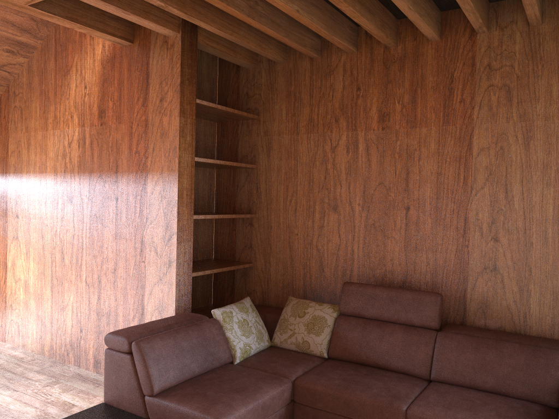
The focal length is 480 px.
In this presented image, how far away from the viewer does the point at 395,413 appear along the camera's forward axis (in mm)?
2332

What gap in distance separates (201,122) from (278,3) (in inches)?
58.6

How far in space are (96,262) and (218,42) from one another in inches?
69.6

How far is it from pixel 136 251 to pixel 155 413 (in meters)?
1.20

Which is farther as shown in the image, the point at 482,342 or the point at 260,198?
the point at 260,198

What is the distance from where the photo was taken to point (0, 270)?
4132mm

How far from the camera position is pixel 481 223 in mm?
2873

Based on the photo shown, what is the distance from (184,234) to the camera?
3086 millimetres

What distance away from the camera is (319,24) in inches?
112

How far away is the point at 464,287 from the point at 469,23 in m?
1.59

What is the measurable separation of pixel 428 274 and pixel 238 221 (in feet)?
5.03

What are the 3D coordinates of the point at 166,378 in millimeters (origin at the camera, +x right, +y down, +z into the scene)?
(-603, 831, 2420)

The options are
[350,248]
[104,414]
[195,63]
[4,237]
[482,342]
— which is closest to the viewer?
[104,414]

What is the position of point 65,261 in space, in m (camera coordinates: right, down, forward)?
(-1.67, 0.37, 3.65)

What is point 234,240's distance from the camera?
3858 mm

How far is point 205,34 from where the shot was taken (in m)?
3.22

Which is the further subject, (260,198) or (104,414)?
(260,198)

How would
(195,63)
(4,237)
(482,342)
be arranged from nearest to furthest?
(482,342) < (195,63) < (4,237)

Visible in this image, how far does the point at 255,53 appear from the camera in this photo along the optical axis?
3.70 m

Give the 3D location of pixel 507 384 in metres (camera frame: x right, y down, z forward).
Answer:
(1.12, 0.87, 2.45)

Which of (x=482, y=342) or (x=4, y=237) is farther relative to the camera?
(x=4, y=237)

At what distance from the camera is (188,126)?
308 centimetres

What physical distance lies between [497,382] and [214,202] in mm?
2429
